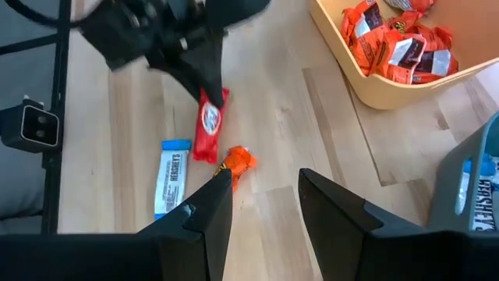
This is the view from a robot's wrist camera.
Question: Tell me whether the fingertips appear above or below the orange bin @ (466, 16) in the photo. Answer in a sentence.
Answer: The fingertips appear below the orange bin @ (466, 16) in the photo.

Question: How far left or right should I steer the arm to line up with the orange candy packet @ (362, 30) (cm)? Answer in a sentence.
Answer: To line the gripper up with the orange candy packet @ (362, 30), it needs to move 11.0 centimetres right.

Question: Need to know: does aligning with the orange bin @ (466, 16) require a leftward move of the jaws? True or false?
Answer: False.

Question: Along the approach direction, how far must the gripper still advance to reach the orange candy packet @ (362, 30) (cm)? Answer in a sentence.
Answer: Ignoring sideways offset, the orange candy packet @ (362, 30) is ahead of the fingertips along the gripper's pointing direction by 19.3 centimetres.

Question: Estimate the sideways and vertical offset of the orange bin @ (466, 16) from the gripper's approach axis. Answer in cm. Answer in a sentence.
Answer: It's 21.3 centimetres right and 8.3 centimetres up in the gripper's frame.

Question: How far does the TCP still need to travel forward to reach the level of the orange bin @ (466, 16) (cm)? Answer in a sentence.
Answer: Moving straight along its axis, the tool tip reaches the level of the orange bin @ (466, 16) after 19.1 centimetres.

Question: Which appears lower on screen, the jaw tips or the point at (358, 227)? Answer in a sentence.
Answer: In the photo, the point at (358, 227) appears lower than the jaw tips.

